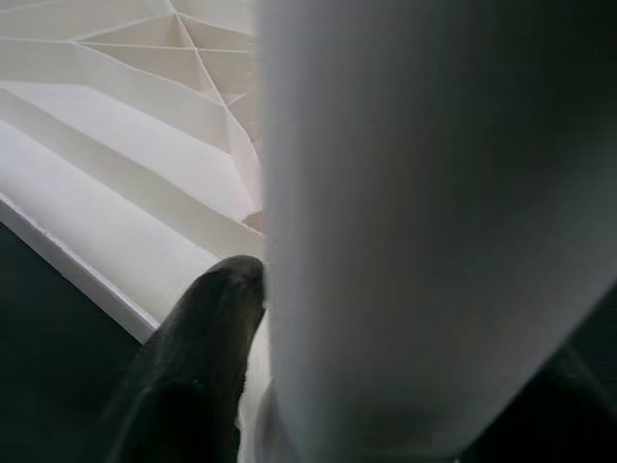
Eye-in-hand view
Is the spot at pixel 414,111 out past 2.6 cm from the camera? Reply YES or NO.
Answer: YES.
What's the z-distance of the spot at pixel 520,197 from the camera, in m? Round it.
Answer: 0.07 m or so.
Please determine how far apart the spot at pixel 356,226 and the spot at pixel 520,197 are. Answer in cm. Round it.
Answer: They're about 3 cm apart.
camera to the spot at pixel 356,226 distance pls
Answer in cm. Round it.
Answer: I'd say 6 cm.
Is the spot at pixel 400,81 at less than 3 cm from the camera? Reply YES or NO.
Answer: NO.
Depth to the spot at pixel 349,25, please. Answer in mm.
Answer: Approximately 73 mm.
